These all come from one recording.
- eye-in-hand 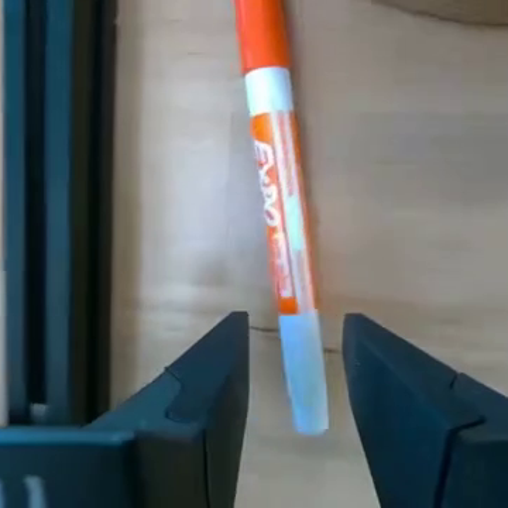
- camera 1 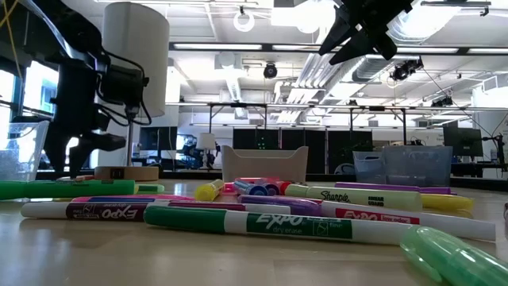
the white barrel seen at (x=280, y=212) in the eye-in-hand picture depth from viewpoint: 11 centimetres
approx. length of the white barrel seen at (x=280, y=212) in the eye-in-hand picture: 9 centimetres
